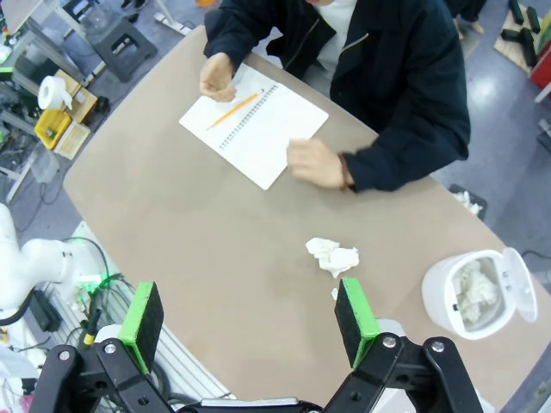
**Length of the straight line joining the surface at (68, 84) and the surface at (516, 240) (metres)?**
2.81

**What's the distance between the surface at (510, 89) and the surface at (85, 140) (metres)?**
2.82

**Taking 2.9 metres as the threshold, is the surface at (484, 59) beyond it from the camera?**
no

